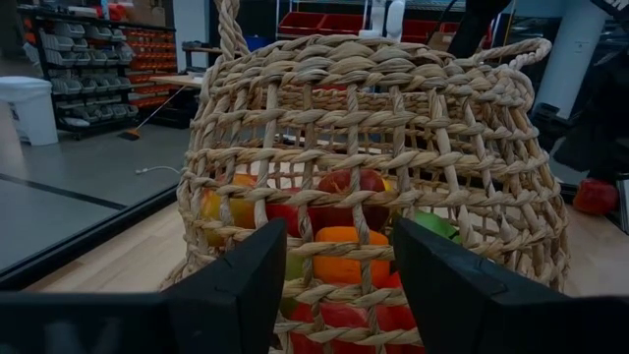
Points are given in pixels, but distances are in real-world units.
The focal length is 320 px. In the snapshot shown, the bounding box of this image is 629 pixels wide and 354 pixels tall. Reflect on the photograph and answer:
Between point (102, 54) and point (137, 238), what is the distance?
433.1 centimetres

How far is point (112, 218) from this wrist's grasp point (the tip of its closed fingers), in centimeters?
42.8

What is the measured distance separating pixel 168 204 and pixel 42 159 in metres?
3.27

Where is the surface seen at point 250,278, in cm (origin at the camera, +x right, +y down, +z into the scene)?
(-1.4, 2.0, 6.5)

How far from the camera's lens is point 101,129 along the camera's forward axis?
12.217 feet

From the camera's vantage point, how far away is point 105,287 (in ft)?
1.07

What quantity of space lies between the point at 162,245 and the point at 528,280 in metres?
0.42

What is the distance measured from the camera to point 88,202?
2252 mm

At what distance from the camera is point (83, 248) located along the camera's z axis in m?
0.38

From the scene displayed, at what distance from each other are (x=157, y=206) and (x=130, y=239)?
0.290 ft

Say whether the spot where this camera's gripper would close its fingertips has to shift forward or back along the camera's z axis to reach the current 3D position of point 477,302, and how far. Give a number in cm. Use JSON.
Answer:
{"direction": "back", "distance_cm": 4.7}

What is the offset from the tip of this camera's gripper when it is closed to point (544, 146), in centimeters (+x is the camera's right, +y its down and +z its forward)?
(39.5, -7.9, 45.1)

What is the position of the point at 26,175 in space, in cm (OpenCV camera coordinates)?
(-234.8, -3.6, 254.0)

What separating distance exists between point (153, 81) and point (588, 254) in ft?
10.63

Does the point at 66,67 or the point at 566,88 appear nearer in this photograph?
the point at 66,67

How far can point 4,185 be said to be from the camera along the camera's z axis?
237.3 cm

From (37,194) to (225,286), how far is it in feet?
9.86

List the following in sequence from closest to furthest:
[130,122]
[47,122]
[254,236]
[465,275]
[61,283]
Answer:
[465,275]
[254,236]
[61,283]
[47,122]
[130,122]

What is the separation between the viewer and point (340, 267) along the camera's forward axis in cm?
13.5

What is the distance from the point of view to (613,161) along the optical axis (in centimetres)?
49.3

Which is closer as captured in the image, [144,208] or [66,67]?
[144,208]

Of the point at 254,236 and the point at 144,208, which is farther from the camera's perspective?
the point at 144,208

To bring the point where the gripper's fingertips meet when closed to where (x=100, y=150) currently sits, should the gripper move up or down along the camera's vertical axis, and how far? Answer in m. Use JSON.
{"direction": "up", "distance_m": 0.315}

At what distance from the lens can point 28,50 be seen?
10.394ft

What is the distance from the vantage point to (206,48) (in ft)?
15.97

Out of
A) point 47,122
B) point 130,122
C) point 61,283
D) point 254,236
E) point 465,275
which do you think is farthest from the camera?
point 130,122

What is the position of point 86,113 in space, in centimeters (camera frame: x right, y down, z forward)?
(-263.9, -76.2, 361.4)
